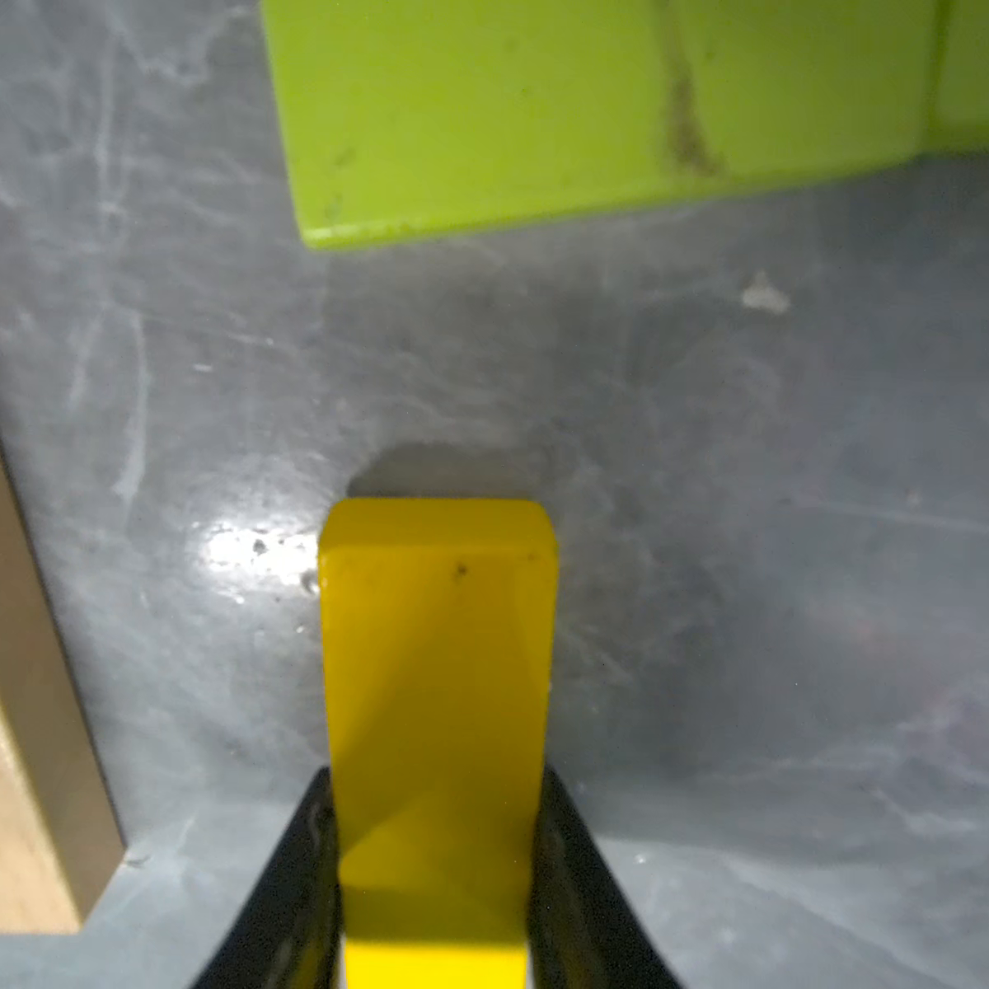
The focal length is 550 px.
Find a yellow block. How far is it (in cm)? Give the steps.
Location: (436, 574)
Edges: (330, 743), (543, 743)
Apparent span = 543 - 330 = 213 px
True span ~ 2.8 cm
Depth = focal length * true span / apparent span = 550 * 2.8 / 213 = 7.2 cm
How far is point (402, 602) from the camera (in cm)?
6.8
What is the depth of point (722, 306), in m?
0.07
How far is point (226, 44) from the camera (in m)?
0.07
